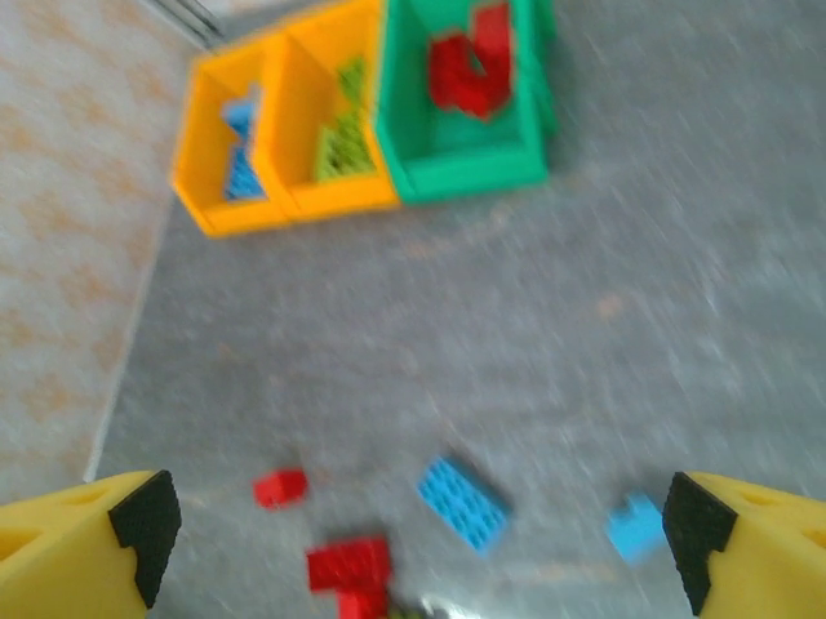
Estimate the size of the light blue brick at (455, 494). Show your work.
Actual span ~ 6.5 cm
Endpoints: (428, 470), (500, 536)
Apparent span = sqrt((500 - 428)**2 + (536 - 470)**2) = 98 px
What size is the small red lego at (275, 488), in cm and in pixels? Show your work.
Actual span ~ 4.3 cm
Endpoints: (254, 496), (306, 479)
Apparent span = sqrt((306 - 254)**2 + (496 - 479)**2) = 55 px
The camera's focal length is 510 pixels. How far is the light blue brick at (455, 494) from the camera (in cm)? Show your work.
Depth = focal length * actual span / apparent span = 510 * 6.5 / 98 = 33.8 cm
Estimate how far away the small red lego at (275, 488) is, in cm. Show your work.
Depth = focal length * actual span / apparent span = 510 * 4.3 / 55 = 39.9 cm
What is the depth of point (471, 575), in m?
0.348
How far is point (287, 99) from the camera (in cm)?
46.1
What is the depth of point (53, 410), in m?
0.622
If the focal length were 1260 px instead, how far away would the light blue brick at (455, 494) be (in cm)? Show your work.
Depth = focal length * actual span / apparent span = 1260 * 6.5 / 98 = 83.6 cm
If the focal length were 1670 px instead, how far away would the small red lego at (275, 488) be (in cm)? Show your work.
Depth = focal length * actual span / apparent span = 1670 * 4.3 / 55 = 130.6 cm
